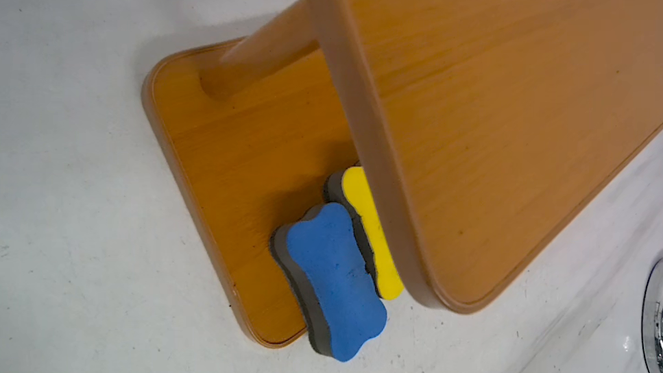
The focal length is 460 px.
### What would you say the width of the blue eraser at 313,247 is? Roughly is fine.
4 centimeters

